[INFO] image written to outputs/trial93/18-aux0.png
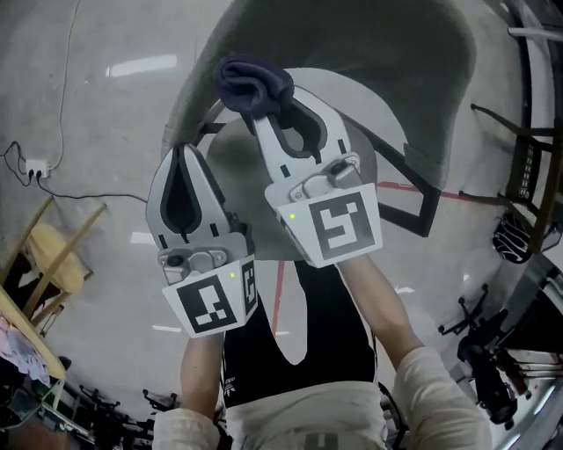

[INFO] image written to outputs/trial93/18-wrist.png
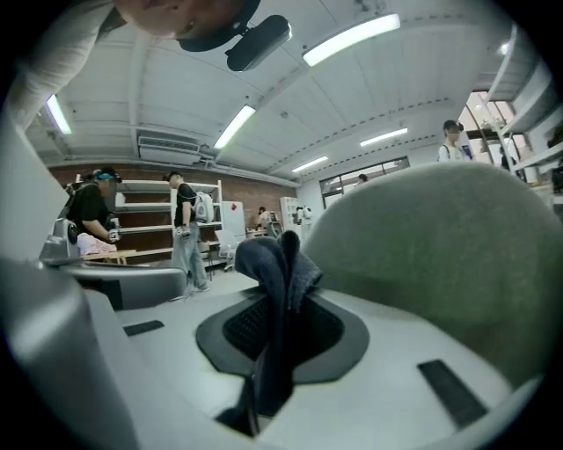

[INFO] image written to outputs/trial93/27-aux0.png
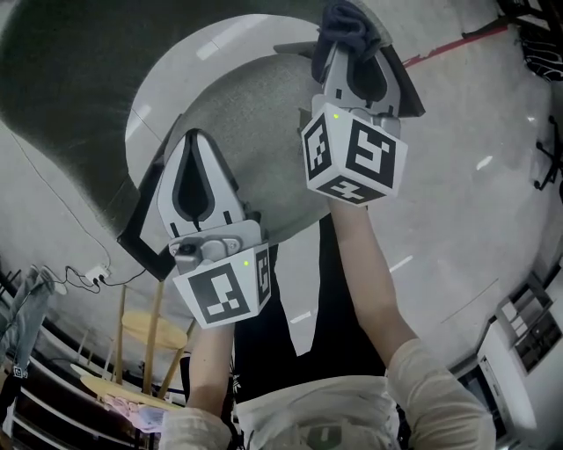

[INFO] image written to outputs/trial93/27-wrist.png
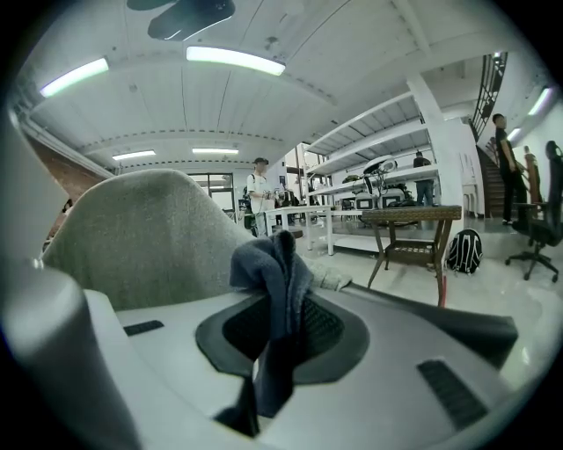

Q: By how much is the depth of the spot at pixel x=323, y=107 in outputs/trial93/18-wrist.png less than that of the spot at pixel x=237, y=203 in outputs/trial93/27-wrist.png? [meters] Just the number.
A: 2.87
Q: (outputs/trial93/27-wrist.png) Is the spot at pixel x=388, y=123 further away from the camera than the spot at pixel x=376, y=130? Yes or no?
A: no
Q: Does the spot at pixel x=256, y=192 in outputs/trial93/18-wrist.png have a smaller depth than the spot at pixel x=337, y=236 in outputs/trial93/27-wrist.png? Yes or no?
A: no
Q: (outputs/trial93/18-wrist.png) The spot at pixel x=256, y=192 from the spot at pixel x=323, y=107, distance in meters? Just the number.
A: 3.24
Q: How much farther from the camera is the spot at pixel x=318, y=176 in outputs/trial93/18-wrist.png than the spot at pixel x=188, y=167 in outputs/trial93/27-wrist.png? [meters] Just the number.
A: 1.29
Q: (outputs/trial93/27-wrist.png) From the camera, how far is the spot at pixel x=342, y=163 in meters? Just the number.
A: 1.93
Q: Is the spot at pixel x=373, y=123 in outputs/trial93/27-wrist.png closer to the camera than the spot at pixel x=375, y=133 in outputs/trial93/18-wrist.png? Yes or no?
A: yes
